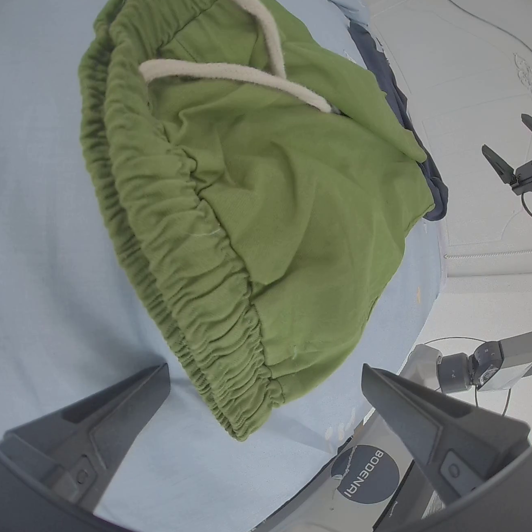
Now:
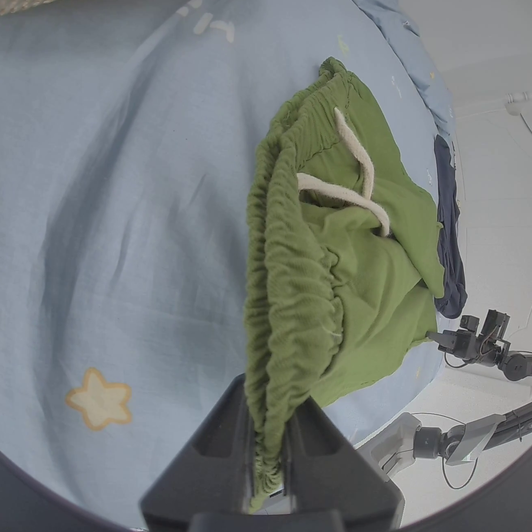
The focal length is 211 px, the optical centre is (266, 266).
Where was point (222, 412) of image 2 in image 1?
on the gripper
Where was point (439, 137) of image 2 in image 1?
[353, 25]
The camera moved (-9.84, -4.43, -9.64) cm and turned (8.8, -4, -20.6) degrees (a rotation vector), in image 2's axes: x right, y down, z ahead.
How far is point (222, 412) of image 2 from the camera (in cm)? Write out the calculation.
In image 1: it moves with the camera, so can't triangulate
Estimated depth ≈ 6.2 cm
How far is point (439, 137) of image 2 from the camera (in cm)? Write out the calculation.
In image 1: (353, 25)
Lens distortion: too large to triangulate
Estimated depth ≈ 47.9 cm
